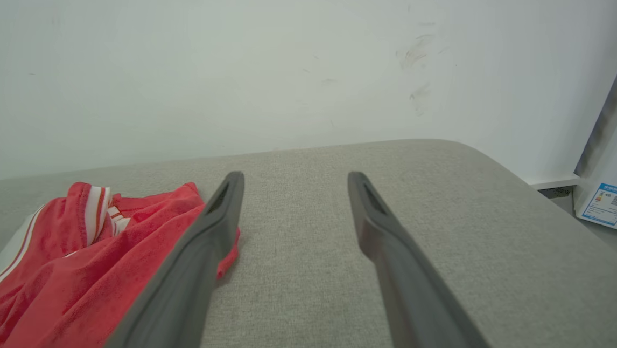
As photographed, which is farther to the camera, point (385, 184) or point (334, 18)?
point (334, 18)

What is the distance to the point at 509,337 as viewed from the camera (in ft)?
0.59

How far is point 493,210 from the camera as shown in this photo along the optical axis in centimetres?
29.3

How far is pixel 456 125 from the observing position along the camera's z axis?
2.150ft

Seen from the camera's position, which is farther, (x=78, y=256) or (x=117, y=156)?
(x=117, y=156)

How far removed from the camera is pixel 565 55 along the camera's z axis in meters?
0.59

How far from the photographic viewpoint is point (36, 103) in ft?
1.76

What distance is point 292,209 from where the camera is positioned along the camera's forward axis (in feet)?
0.98

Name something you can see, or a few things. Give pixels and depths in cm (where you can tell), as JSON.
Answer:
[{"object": "blue label", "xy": [609, 204]}, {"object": "white wall", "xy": [273, 53], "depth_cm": 53.6}, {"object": "garment", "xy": [84, 274], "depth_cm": 15.9}]

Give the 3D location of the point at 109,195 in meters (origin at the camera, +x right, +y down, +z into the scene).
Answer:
(-0.188, 0.020, 0.234)

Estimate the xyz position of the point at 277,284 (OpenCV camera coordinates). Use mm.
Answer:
(-26, 91, 219)

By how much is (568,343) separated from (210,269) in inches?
9.25

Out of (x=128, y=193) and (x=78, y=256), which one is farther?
(x=128, y=193)

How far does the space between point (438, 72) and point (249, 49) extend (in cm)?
41.6

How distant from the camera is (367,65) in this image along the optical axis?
0.56 meters

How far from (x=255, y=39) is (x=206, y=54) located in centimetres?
10.7

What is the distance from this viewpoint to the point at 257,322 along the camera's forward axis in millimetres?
194

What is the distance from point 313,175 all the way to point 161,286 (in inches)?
11.98
